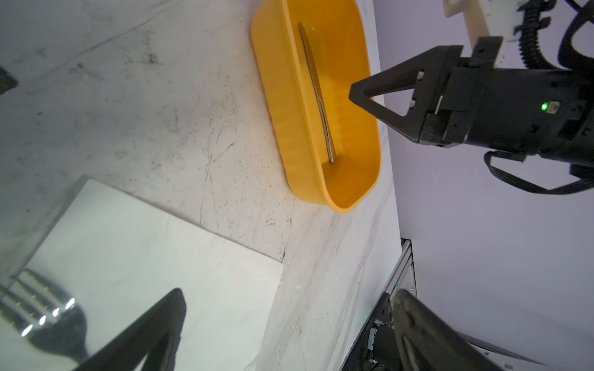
With respect to the fork seen at column 46, row 316, does a leftward slide of the gripper in the camera image move it toward it or away from it?
toward it
If this photo were mirrored left to right, would the fork seen at column 46, row 316 end up on the right half?
yes
